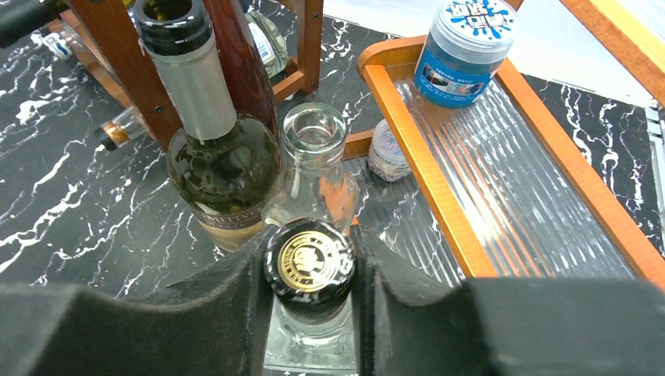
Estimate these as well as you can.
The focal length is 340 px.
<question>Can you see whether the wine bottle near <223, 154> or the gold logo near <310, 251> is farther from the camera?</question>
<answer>the wine bottle</answer>
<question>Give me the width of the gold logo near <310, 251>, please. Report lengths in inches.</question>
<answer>~0.8 in</answer>
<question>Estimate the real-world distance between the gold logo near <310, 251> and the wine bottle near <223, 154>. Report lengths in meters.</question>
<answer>~0.109 m</answer>
